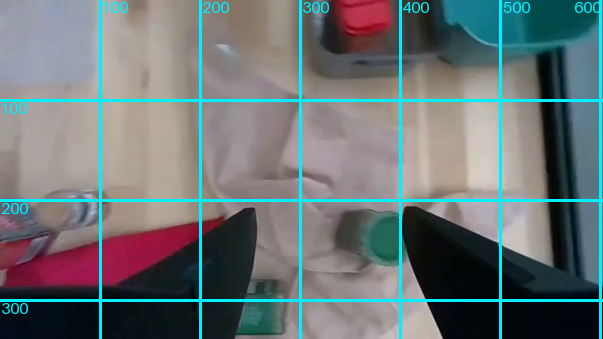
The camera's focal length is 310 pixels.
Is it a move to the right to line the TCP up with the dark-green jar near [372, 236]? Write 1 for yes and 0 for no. 1
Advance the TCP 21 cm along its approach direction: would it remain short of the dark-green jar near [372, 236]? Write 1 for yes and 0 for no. 0
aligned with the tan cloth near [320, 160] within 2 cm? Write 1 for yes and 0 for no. 0
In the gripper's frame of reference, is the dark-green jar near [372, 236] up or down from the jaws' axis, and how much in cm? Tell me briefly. The dark-green jar near [372, 236] is 8.5 cm down.
